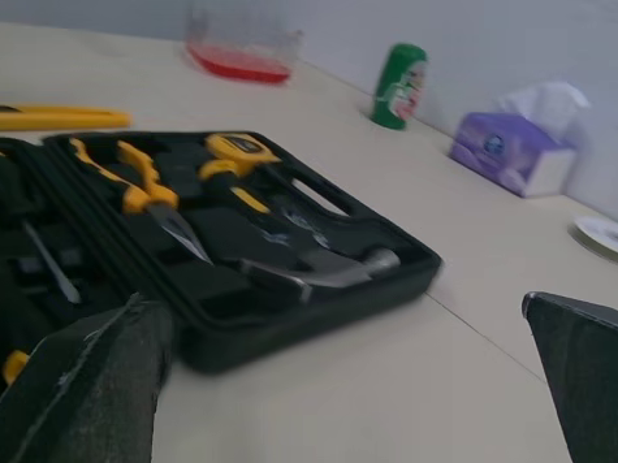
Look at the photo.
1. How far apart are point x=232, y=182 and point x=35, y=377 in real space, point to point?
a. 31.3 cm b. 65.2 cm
a.
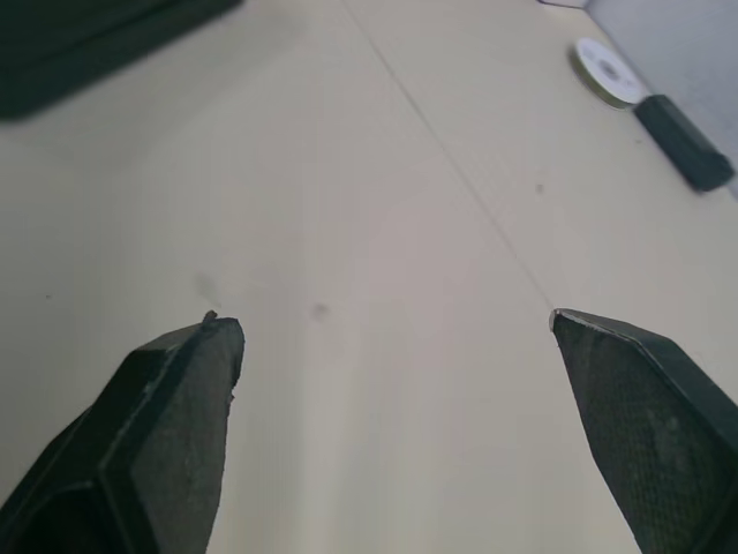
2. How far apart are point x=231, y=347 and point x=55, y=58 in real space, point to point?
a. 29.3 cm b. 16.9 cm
b.
